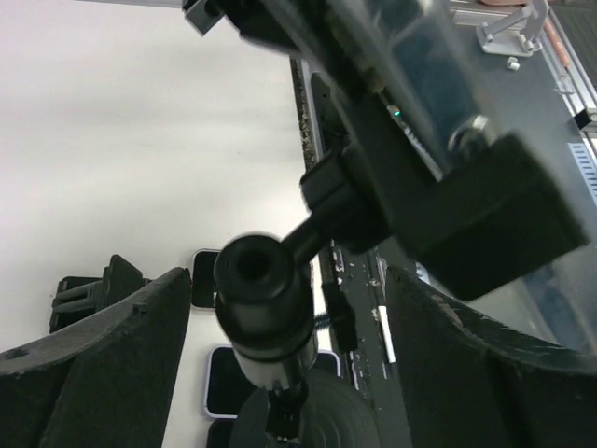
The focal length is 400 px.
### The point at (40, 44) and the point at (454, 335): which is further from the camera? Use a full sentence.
When the point at (40, 44) and the point at (454, 335) are compared by camera distance, the farther is the point at (40, 44).

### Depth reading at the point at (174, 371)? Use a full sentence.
The depth of the point at (174, 371) is 12.8 centimeters.

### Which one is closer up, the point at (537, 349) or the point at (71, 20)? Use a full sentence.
Depth-wise, of the point at (537, 349) and the point at (71, 20), the nearer is the point at (537, 349).

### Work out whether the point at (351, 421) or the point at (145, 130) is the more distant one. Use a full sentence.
Of the point at (351, 421) and the point at (145, 130), the camera is farther from the point at (145, 130).

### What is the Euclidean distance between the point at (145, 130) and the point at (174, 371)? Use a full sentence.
The distance from the point at (145, 130) to the point at (174, 371) is 49.5 centimeters.

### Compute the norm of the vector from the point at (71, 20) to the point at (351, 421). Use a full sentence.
The distance of the point at (71, 20) from the point at (351, 421) is about 68.1 centimeters.

